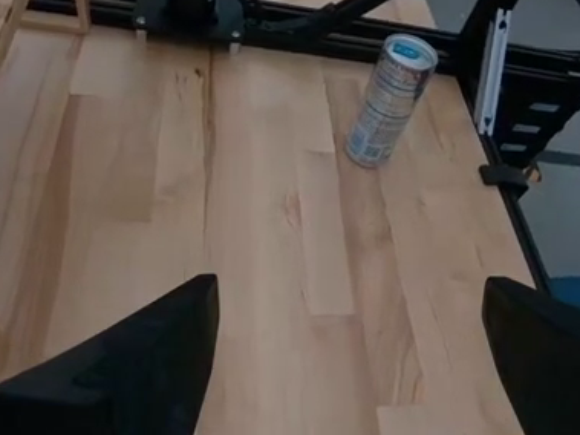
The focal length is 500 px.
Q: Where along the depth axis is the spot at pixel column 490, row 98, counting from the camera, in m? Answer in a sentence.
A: In camera coordinates, the spot at pixel column 490, row 98 has a depth of 0.616 m.
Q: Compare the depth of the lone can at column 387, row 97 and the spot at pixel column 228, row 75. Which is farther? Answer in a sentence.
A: Comparing how far the lone can at column 387, row 97 and the spot at pixel column 228, row 75 are from the camera, the farther is the spot at pixel column 228, row 75.
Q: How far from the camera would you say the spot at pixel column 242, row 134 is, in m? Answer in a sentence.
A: The estimated depth of the spot at pixel column 242, row 134 from the camera is 0.532 m.
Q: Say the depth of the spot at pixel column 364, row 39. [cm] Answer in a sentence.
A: Seen from the camera, the spot at pixel column 364, row 39 lies at a depth of 65.7 cm.
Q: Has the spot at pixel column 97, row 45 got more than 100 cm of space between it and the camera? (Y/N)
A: N
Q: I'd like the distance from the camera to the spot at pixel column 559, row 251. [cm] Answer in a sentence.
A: From the lens, the spot at pixel column 559, row 251 is about 170.6 cm away.
